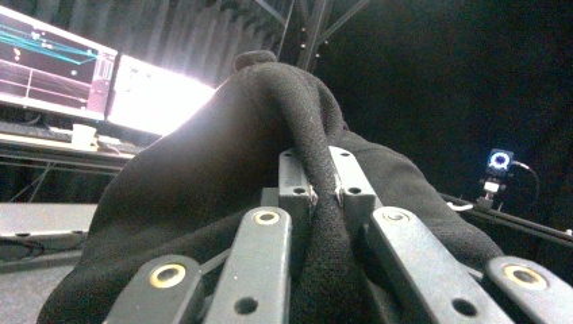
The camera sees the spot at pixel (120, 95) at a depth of 4.8 ft.
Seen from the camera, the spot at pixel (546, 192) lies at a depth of 3.5 ft.
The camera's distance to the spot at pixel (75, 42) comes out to 4.2 ft.
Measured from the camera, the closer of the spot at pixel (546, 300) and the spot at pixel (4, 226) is the spot at pixel (546, 300).
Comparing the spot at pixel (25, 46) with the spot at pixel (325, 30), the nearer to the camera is the spot at pixel (25, 46).
